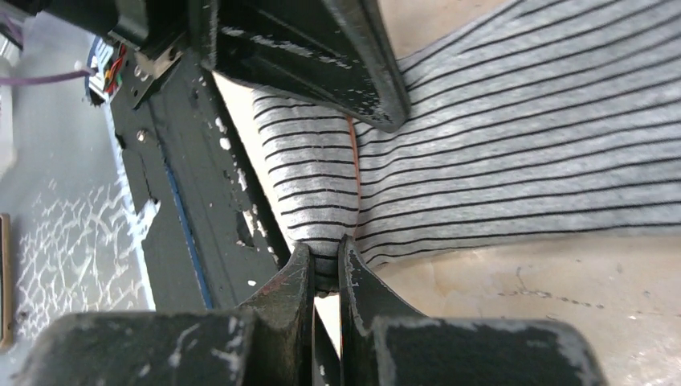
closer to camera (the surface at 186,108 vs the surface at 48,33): the surface at 186,108
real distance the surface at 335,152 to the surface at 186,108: 172 mm
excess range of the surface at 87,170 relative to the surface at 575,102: 221 mm
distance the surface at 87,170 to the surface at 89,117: 59 mm
